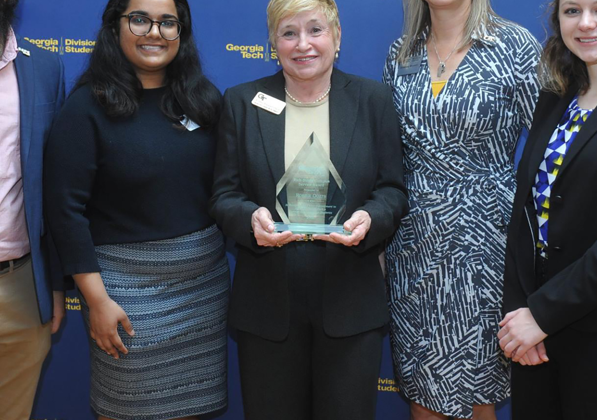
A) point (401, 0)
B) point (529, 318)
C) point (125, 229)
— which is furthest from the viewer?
point (401, 0)

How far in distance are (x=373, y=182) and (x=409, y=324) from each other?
21.2 inches

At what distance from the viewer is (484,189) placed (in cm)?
235

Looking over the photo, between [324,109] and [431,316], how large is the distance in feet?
2.56

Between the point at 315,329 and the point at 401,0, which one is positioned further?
the point at 401,0

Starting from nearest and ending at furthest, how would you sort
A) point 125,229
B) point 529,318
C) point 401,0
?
point 529,318 < point 125,229 < point 401,0

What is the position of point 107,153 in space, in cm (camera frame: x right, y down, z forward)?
(-63, -18, 229)

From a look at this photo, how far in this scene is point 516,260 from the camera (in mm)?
2106

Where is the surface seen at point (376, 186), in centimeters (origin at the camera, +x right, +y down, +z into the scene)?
(25, -8, 229)

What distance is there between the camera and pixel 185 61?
7.95 ft

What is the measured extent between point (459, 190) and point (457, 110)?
26cm

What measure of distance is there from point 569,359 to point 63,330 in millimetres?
2153

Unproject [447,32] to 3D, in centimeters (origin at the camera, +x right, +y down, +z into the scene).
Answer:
(51, -62, 247)

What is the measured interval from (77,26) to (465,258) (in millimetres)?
1892

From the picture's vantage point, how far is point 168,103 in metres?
2.37

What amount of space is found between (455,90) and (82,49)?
5.37 feet

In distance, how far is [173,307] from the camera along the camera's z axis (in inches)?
94.9

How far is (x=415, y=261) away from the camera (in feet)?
8.00

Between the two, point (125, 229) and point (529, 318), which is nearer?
point (529, 318)

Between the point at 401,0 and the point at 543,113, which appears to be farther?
the point at 401,0

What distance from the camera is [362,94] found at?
89.9 inches

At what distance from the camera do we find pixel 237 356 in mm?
2992

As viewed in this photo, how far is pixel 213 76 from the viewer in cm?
305
